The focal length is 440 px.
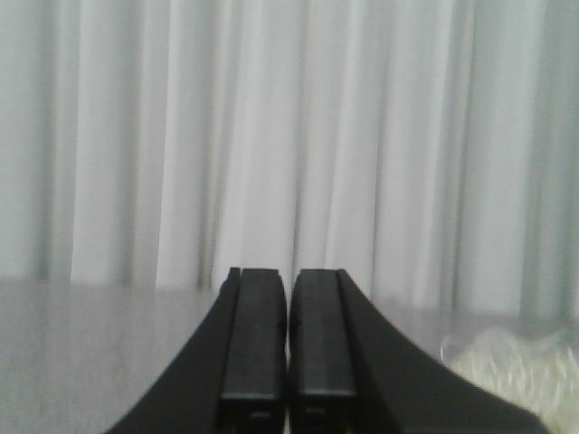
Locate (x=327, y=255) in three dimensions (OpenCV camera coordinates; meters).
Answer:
(0.062, 0.096, 0.728)

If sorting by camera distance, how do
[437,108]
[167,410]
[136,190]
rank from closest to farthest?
[167,410] → [437,108] → [136,190]

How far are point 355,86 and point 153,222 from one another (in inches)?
16.08

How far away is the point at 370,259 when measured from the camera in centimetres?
73.5

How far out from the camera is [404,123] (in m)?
0.74

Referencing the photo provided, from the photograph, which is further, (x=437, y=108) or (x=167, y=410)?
(x=437, y=108)

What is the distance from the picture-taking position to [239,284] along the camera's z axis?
107 millimetres

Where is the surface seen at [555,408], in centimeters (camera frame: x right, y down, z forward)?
(17.8, 14.2, 29.9)

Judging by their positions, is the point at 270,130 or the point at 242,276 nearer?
the point at 242,276

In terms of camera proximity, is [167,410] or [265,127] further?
[265,127]

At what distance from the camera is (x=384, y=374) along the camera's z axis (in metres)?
0.07

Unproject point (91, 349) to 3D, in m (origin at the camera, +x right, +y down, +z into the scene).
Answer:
(-0.211, 0.162, 0.475)

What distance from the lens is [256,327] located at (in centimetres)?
9.0

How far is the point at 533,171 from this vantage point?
726 mm

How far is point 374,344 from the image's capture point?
8.0 centimetres

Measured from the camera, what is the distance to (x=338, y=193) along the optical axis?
0.72m

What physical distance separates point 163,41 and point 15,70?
0.24 meters

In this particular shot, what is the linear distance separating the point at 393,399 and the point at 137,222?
764mm

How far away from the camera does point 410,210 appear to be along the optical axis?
2.425ft

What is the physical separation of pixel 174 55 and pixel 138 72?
0.240ft

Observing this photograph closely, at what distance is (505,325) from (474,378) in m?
0.37

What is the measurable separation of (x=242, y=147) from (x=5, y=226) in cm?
41.4

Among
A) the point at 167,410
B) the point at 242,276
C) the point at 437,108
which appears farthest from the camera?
the point at 437,108
